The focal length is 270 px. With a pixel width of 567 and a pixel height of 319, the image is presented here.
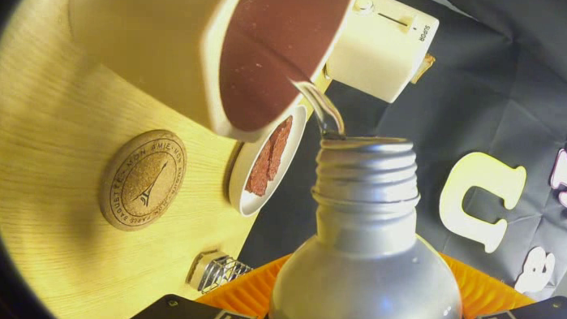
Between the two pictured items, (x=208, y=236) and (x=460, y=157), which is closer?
(x=208, y=236)

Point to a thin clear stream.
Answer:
[320, 108]

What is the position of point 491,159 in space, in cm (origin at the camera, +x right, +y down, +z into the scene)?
(60.6, 0.5, 61.3)

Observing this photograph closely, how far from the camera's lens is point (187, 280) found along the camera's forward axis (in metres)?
0.313

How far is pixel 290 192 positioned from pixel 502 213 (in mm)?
659

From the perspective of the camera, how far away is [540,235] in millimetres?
579

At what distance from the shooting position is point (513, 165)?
60.9cm

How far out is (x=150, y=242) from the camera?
203 millimetres

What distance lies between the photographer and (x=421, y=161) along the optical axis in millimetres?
641

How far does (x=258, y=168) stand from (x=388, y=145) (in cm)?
26.9

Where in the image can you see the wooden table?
(44, 116)

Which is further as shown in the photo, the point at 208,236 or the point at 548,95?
the point at 548,95

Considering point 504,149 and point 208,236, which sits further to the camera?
point 504,149

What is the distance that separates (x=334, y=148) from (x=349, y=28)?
1.072ft

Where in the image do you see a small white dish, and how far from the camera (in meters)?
(249, 202), 0.371 meters

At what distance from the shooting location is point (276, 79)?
0.097m

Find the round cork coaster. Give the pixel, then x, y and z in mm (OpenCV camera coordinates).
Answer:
[143, 179], at (-93, 15, 155)

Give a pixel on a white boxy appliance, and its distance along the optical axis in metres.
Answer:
(383, 45), 0.316 metres

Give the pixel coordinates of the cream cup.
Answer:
(207,19)

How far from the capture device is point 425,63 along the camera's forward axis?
1.233 ft

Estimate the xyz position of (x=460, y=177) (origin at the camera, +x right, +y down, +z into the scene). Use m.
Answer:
(0.485, 0.063, 0.621)

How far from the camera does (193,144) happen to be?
21.2 cm

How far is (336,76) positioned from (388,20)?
184 mm
